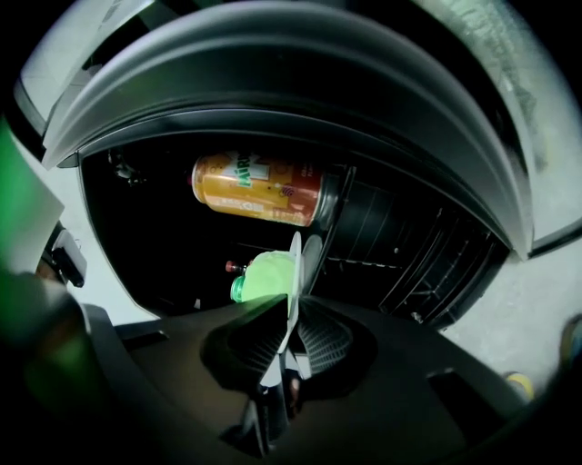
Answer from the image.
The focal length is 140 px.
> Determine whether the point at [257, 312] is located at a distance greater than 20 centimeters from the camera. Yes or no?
no
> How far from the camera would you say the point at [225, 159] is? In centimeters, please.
9.3 centimeters
